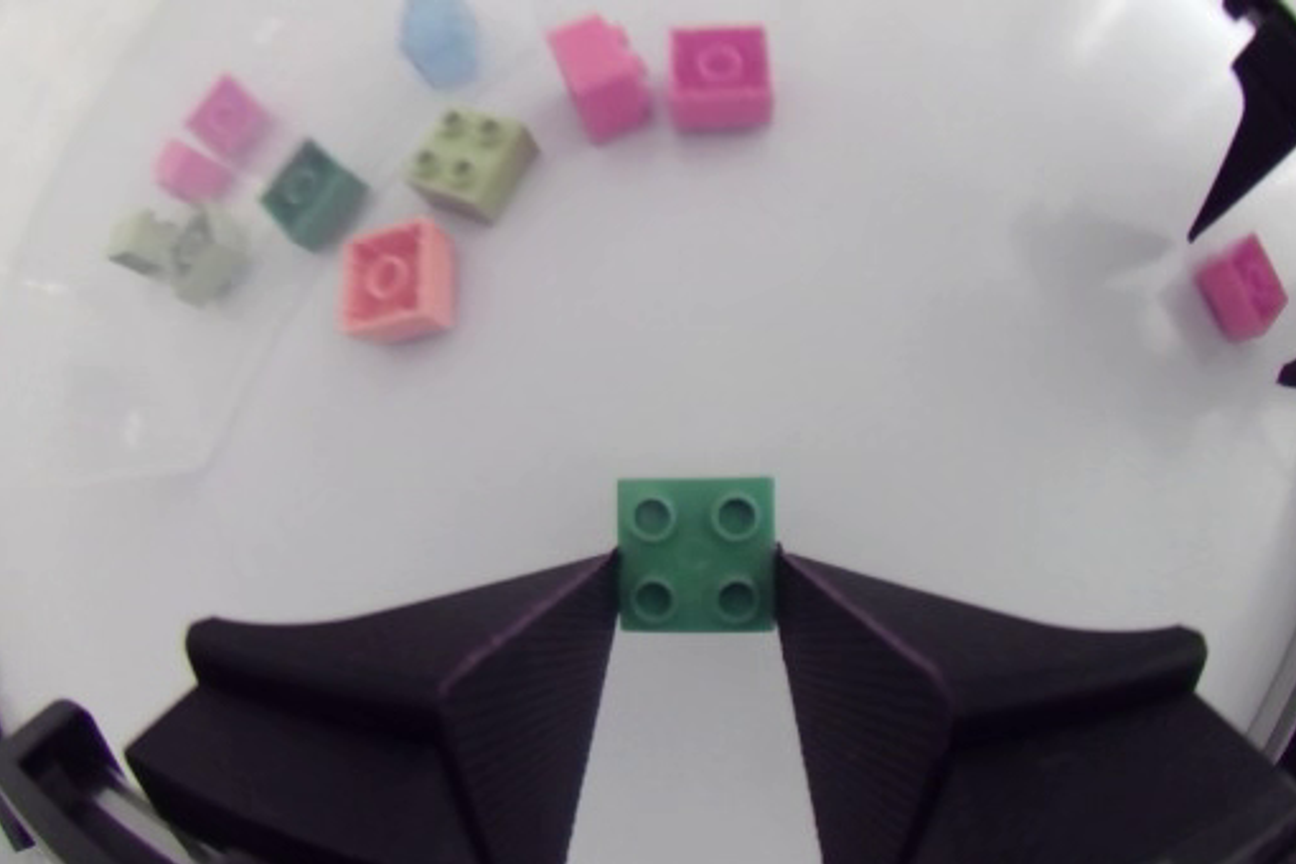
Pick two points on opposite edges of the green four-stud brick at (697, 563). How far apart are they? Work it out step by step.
Actual span ≈ 2.9 cm
Endpoints: (697, 479), (697, 631)
Span in the image = 631 - 479 = 152 px
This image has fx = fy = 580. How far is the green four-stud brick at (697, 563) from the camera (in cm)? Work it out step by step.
Depth = focal length · actual span / span in the image = 580 · 2.9 / 152 = 11.1 cm
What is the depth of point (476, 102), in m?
0.182
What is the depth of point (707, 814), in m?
0.148
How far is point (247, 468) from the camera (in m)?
0.172
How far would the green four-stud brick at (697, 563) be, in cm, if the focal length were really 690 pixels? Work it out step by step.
Depth = focal length · actual span / span in the image = 690 · 2.9 / 152 = 13.2 cm
